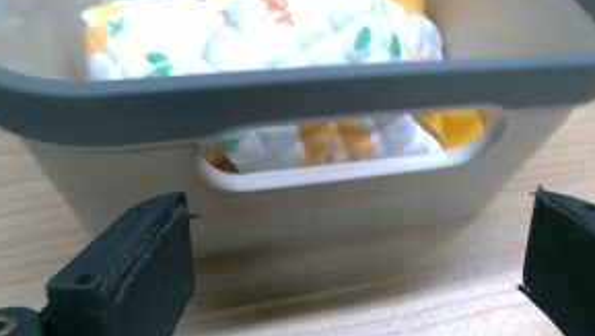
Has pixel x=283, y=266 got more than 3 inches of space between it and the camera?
yes
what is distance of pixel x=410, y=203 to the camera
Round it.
~6 inches
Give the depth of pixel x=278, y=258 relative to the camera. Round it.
~7 inches
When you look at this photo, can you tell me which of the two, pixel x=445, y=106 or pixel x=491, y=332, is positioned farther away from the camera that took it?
pixel x=491, y=332
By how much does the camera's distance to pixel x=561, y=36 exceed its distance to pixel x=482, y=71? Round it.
~2 inches
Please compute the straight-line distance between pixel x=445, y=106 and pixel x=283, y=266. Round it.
~3 inches
